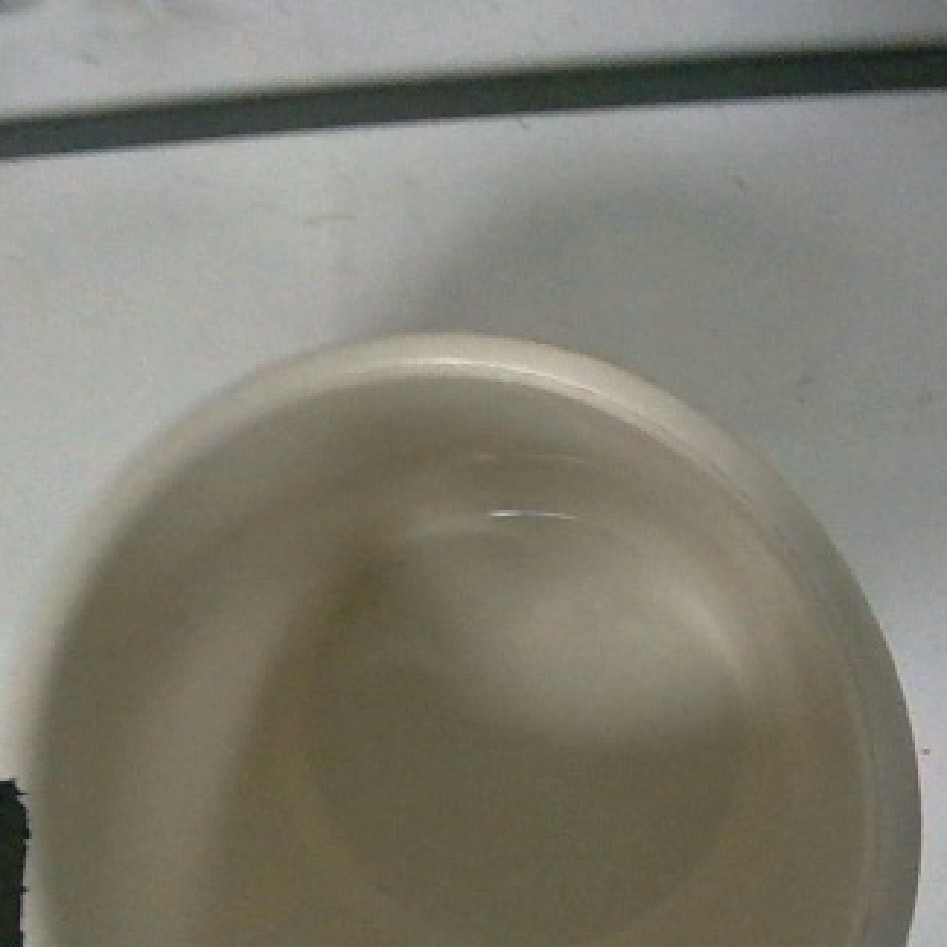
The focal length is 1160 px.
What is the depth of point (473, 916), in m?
0.19
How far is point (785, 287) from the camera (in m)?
0.20
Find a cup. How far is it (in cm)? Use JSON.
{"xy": [470, 761], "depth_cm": 19.6}
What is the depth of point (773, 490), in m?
0.11
